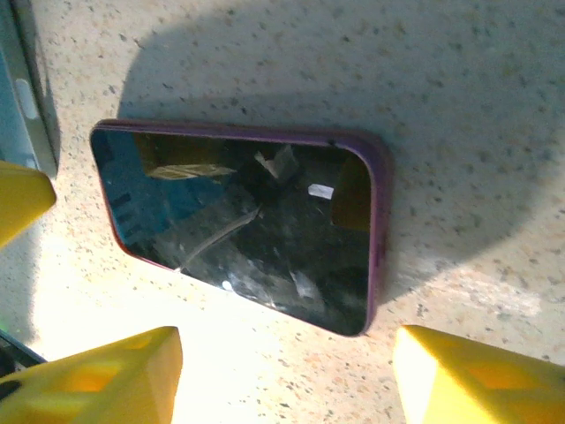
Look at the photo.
(1) What's the depth of the phone near (238, 225) in this frame?
Solution: 14 cm
(2) What depth would a depth sensor at the camera report for pixel (420, 205)?
Solution: 11 cm
(3) Estimate the distance between the camera and pixel (243, 363).
Solution: 19 cm
(4) Can you tell how far pixel (10, 293) is from the camera?
Solution: 34 cm
(5) what depth is pixel (401, 112) at
Solution: 11 cm
(6) distance from camera to pixel (248, 219)?
Solution: 14 cm
